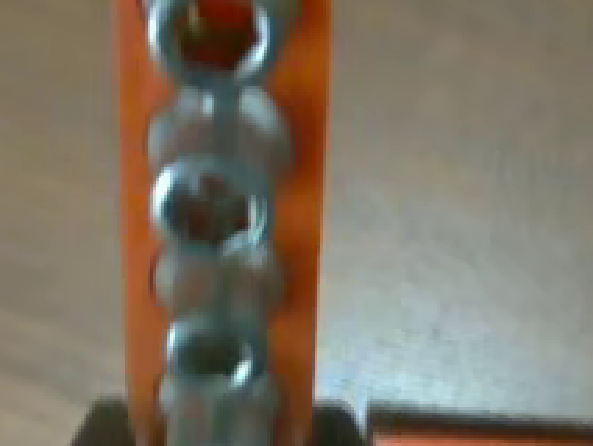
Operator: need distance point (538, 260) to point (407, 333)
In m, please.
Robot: It's about 0.041 meters.
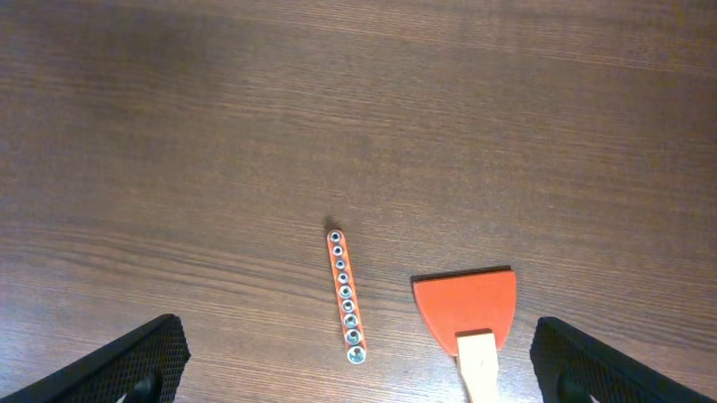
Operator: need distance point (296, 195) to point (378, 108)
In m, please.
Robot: It's about 0.121 meters.
